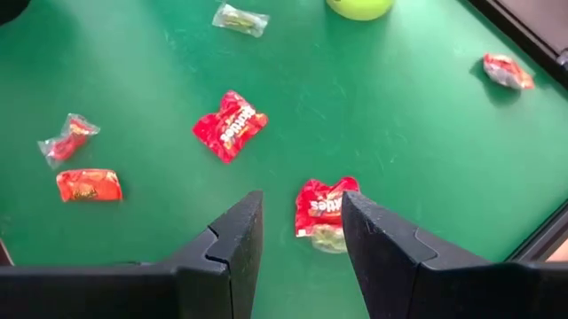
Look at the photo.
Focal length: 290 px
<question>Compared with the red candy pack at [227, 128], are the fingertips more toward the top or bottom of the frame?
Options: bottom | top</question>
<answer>bottom</answer>
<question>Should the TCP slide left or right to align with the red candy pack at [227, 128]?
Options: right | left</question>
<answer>left</answer>
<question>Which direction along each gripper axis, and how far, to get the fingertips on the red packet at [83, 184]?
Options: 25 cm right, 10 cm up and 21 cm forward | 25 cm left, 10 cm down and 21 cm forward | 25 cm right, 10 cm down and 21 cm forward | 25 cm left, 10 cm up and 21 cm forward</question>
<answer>25 cm left, 10 cm down and 21 cm forward</answer>
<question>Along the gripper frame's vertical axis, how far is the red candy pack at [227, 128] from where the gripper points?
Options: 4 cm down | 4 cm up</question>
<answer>4 cm down</answer>
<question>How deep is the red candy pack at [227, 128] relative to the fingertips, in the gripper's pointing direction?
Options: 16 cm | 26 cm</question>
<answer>26 cm</answer>
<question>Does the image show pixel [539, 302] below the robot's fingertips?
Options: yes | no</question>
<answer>yes</answer>
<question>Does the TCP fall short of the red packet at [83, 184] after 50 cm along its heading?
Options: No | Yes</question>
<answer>No</answer>
